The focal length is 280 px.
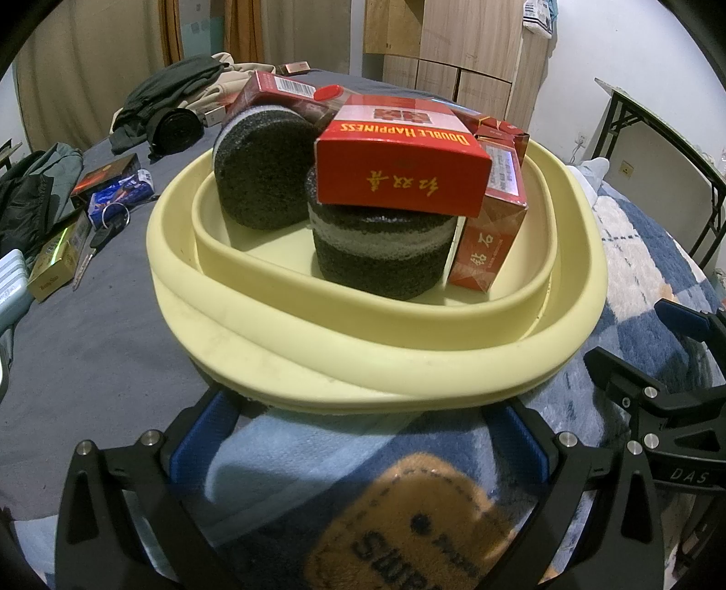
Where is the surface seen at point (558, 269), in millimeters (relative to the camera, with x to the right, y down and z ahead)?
(96, -13, 113)

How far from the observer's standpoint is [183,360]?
0.338ft

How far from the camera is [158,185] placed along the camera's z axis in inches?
7.49

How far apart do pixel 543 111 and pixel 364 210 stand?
1.969m

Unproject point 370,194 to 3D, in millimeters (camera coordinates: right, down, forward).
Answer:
(2, -30, 81)

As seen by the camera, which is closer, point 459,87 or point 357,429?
point 357,429

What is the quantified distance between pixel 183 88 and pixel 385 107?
351 millimetres

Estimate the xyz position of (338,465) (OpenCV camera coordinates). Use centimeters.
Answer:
(-0.8, 5.6, 8.1)

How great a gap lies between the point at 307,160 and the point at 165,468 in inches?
5.17

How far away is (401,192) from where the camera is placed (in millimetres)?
82

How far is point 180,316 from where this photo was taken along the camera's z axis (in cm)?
7.7

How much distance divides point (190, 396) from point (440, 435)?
0.326 feet

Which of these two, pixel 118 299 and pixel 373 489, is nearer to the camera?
pixel 373 489

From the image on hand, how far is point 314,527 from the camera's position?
2.64 inches

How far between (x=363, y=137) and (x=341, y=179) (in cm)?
1.4

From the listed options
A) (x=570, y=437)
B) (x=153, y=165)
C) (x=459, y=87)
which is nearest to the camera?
(x=570, y=437)

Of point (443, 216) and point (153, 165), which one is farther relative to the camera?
point (153, 165)

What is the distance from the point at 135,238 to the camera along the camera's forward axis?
0.150 meters

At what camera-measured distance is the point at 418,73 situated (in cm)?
136.8

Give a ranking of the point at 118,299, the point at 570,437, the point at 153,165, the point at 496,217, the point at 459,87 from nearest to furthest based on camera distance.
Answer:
the point at 570,437, the point at 496,217, the point at 118,299, the point at 153,165, the point at 459,87

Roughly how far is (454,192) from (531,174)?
127 millimetres

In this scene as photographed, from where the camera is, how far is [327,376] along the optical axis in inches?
2.67

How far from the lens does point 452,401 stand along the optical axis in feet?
0.216
